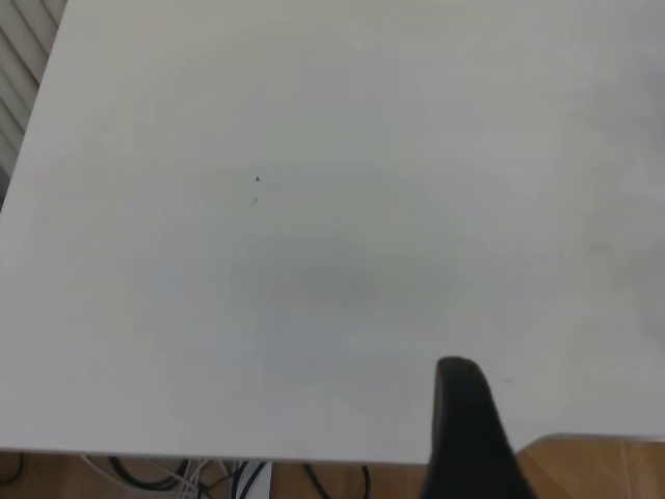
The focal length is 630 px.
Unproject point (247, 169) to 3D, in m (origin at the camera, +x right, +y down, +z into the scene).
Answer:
(-0.081, -0.077, 0.561)

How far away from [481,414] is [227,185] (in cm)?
47.8

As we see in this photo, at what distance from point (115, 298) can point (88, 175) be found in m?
0.124

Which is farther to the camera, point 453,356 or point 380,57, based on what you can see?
point 380,57

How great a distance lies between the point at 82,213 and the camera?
54.8cm

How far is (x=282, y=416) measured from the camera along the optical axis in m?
0.469

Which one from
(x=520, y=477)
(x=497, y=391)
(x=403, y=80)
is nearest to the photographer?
(x=520, y=477)

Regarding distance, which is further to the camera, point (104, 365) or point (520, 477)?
point (104, 365)

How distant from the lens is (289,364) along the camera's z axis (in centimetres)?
48.5

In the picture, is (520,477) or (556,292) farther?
(556,292)

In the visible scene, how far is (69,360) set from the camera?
0.492m

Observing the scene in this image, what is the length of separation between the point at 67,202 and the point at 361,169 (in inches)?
10.05

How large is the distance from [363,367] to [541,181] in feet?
0.733

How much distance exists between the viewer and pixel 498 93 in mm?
587

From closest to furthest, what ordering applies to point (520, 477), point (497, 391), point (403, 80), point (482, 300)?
1. point (520, 477)
2. point (497, 391)
3. point (482, 300)
4. point (403, 80)

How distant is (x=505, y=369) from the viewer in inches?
18.81

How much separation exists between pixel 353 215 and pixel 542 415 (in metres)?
0.215

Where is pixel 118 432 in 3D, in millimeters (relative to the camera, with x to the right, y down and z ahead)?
(-161, 128, 468)

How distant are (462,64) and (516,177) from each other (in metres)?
0.130

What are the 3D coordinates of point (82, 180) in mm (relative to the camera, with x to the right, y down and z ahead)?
(-225, -67, 562)

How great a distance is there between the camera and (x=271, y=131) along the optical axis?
0.578 m

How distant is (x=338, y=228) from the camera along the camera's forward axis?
533mm

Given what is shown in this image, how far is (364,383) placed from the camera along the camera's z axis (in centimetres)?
47.7
